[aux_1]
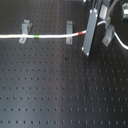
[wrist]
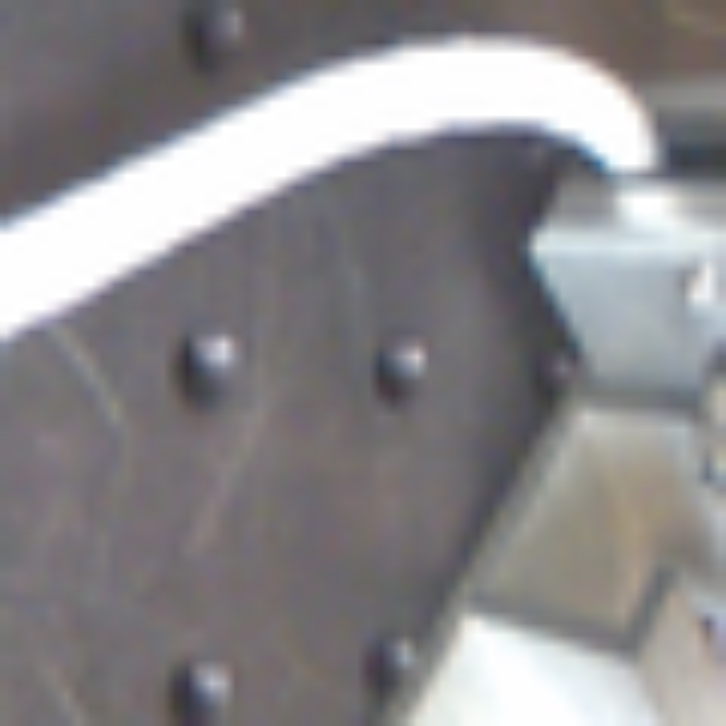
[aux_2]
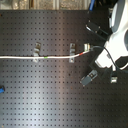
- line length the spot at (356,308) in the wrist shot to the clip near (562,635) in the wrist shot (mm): 35
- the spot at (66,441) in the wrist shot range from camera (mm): 117
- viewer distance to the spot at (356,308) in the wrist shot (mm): 137
